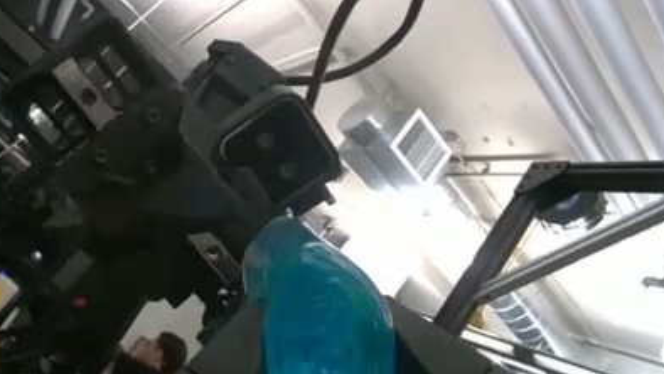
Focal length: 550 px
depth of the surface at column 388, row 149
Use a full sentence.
Relative to the camera, the surface at column 388, row 149 sits at a depth of 3.20 meters.

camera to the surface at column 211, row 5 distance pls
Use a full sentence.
Relative to the camera, the surface at column 211, row 5 sits at a depth of 3.84 meters.

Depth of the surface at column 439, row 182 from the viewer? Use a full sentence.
The distance from the camera to the surface at column 439, row 182 is 3.57 meters.

